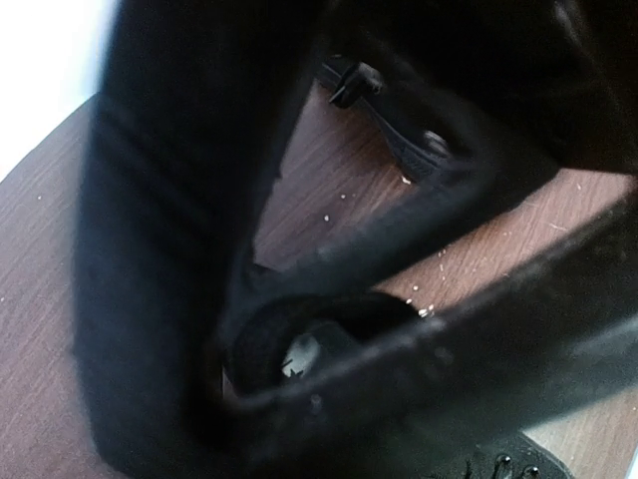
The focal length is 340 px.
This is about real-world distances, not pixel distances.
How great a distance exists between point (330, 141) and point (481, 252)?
150mm

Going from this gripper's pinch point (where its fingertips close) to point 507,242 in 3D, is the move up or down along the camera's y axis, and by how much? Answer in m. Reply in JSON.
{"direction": "up", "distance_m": 0.058}

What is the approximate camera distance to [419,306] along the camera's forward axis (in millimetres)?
196

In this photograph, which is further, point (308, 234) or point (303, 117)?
point (303, 117)

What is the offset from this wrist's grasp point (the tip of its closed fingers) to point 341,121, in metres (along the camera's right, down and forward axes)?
(0.011, -0.166, 0.189)

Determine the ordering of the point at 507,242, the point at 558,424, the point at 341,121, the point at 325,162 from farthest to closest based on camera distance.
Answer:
the point at 341,121 > the point at 325,162 > the point at 507,242 > the point at 558,424

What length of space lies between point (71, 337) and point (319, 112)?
28.5 cm

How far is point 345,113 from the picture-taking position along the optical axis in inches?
11.31

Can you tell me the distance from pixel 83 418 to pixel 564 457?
31.2cm

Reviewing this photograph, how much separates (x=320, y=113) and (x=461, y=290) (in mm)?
198

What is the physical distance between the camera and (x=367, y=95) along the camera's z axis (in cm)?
24.4

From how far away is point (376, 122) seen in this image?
0.818 ft

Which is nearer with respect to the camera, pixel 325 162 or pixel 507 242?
pixel 507 242

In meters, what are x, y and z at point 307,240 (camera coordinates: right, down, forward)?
(-0.013, -0.006, 0.224)

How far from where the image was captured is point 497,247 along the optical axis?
0.211 metres

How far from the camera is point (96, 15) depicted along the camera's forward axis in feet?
1.082

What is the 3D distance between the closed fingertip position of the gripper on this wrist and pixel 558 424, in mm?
157

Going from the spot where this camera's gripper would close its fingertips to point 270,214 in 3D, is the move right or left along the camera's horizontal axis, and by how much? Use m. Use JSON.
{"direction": "left", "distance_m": 0.042}

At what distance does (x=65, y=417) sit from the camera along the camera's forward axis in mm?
169

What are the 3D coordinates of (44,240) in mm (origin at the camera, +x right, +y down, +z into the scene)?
(-278, -9, 249)

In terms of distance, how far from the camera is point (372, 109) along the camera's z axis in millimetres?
245

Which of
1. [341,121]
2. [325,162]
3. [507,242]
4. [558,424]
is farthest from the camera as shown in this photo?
[341,121]

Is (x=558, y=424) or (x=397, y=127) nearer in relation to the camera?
(x=558, y=424)

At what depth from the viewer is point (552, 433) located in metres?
0.148

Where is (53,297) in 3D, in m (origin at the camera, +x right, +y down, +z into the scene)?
(-0.232, 0.041, 0.217)

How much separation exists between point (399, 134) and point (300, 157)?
0.267 ft
